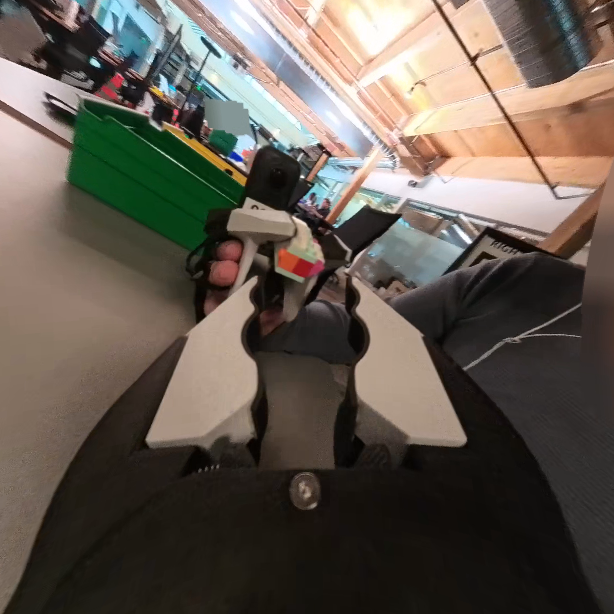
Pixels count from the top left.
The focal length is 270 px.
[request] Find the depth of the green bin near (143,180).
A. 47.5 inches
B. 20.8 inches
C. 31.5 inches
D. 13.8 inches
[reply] D
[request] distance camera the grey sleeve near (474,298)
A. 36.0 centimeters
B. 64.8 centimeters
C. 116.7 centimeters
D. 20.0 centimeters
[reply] A
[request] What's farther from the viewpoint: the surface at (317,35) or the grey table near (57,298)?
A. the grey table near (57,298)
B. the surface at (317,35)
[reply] B
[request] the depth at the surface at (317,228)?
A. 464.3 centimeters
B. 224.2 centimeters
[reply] A
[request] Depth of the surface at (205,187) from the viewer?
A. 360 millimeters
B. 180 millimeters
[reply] A
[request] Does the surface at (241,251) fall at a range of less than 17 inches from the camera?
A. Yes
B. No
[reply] A
